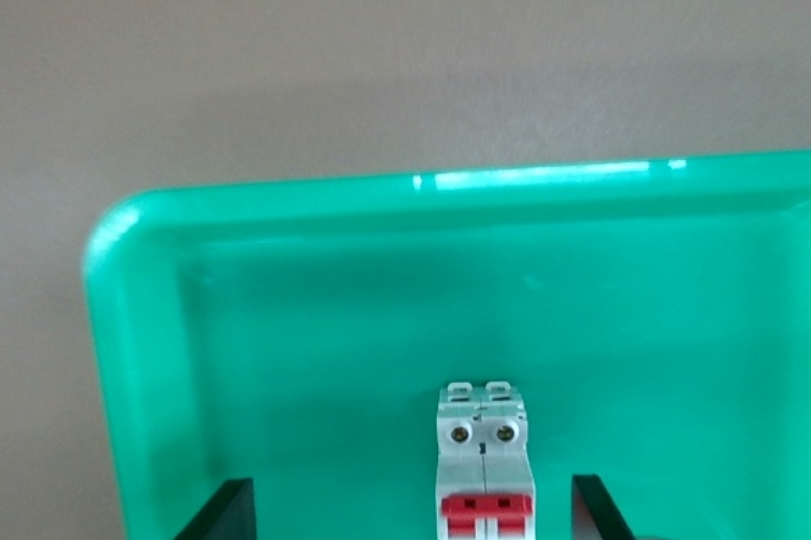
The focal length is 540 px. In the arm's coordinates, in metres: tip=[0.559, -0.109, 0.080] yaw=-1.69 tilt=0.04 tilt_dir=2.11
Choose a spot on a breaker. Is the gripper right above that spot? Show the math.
Breaker: at (483, 475)
Where the gripper would land: (430, 391)
Offset right in the image: about 0.023 m
Offset up in the image: about -0.012 m
Image right, in the arm's axes = (cos(yaw), sin(yaw)) = (cos(-1.69), sin(-1.69)) = (-0.119, -0.993)
Image up, in the arm's axes = (-sin(yaw), cos(yaw)) = (0.993, -0.119)
Move = offset right * image right + offset up * image up = 0.023 * (-0.119, -0.993) + (-0.012) * (0.993, -0.119) = (-0.015, -0.021) m
New position = tip + move = (0.559, -0.109) + (-0.015, -0.021) = (0.544, -0.130) m
Distance to move = sqrt((-0.015)^2 + (-0.021)^2) = 0.026 m
Lined up (within 0.02 m)? 0.026 >= 0.02, so no
